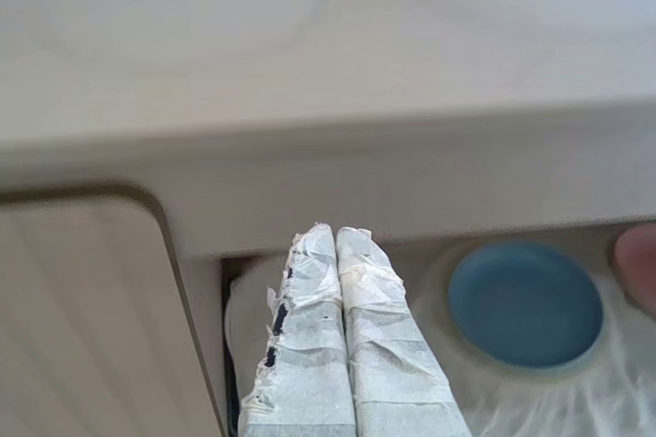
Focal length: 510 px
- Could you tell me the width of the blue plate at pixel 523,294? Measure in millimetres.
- Approximately 197 mm
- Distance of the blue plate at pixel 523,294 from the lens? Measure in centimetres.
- Approximately 71.3 cm
